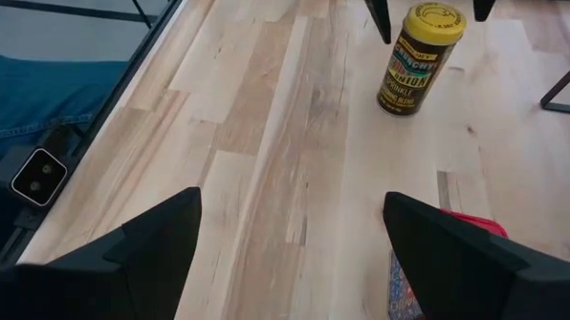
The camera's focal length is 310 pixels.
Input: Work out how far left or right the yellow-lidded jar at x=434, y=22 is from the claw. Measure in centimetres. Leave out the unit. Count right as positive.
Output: +13.2
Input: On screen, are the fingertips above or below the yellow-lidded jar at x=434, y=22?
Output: below
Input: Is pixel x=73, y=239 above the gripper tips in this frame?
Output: no
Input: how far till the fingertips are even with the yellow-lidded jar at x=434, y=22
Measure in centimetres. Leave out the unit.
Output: 18.6
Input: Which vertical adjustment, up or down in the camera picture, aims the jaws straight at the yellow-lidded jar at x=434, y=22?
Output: up
